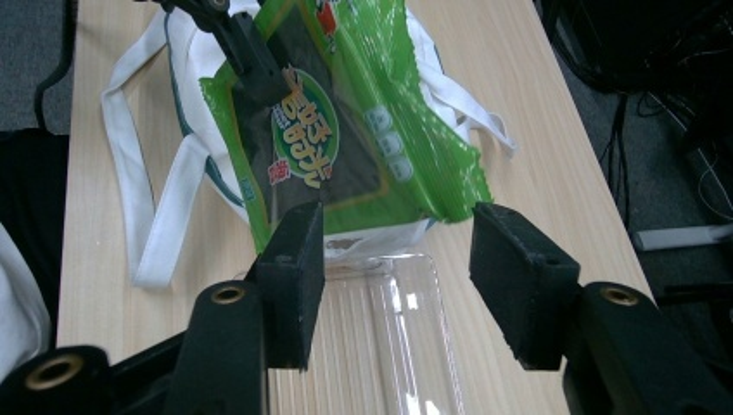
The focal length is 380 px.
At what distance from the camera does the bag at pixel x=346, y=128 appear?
Approx. 0.151 metres
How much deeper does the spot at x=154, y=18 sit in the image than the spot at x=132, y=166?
Approx. 0.054 metres
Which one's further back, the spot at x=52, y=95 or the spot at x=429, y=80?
The spot at x=52, y=95
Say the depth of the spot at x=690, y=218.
Approx. 1.350 metres
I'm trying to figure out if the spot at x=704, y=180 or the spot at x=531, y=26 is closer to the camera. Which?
The spot at x=531, y=26
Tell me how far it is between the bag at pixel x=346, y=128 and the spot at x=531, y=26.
Approx. 0.534 metres
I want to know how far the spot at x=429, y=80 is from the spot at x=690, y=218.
Approx. 1.511 metres
